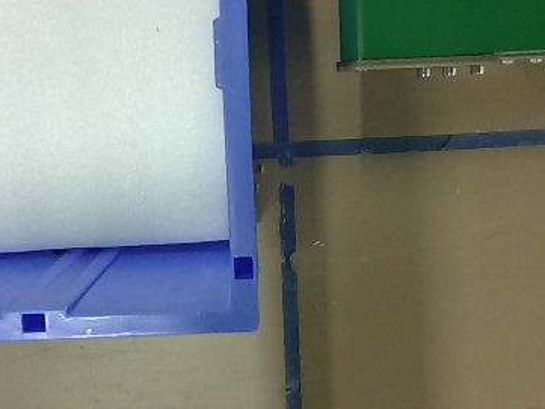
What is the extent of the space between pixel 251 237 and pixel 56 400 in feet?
0.755

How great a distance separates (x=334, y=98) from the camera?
43.3 cm

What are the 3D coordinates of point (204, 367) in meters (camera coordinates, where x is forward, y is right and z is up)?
(0.458, -0.044, -0.106)

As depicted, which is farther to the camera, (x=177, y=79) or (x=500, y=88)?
(x=500, y=88)

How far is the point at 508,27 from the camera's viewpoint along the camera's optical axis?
0.359 meters

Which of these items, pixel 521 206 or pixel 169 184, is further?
pixel 521 206

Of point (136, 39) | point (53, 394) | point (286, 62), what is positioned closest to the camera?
point (136, 39)

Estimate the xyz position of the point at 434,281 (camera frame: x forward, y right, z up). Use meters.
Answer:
(0.451, 0.103, -0.049)

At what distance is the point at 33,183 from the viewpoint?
0.402 m

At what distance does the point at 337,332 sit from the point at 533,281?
129mm

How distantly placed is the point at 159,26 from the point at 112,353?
0.212 metres

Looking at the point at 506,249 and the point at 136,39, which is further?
the point at 506,249

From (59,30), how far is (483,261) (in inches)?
11.62

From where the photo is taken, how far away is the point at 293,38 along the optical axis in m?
0.427

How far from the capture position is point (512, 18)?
358 millimetres

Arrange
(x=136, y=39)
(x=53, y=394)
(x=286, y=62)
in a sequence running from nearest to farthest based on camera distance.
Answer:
(x=136, y=39) → (x=286, y=62) → (x=53, y=394)

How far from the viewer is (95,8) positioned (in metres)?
0.392

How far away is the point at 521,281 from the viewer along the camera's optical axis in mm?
452

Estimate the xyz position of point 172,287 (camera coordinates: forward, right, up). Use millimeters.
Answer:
(349, -50, -41)

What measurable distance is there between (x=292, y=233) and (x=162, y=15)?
0.510ft

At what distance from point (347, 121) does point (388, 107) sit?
26mm

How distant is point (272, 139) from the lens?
436mm

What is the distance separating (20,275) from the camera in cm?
37.5
